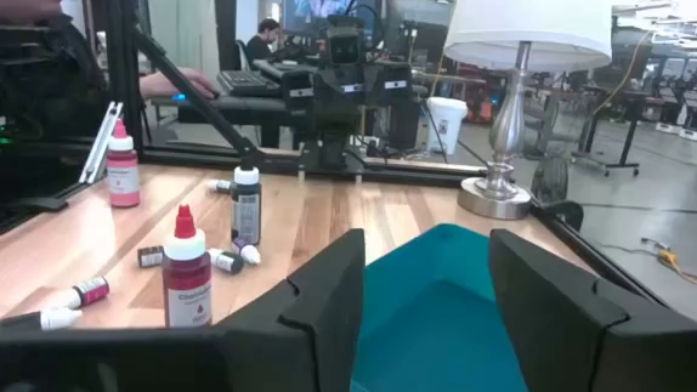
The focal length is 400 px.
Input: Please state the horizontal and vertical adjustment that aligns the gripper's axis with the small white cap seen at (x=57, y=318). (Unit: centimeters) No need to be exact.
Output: left: 28, then down: 16
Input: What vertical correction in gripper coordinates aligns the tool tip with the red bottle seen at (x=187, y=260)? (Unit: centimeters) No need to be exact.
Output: down: 11
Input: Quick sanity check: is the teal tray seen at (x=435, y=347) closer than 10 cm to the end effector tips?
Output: nope
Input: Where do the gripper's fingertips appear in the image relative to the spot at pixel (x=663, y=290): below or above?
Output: above
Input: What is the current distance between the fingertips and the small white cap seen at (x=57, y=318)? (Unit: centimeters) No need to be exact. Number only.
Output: 35
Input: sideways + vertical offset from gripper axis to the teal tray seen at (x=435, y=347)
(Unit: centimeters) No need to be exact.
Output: right: 3, then down: 21
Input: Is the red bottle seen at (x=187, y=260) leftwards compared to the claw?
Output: yep
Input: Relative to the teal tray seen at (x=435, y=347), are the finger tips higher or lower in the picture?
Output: higher
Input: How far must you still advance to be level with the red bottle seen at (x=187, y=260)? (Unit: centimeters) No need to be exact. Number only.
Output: 16
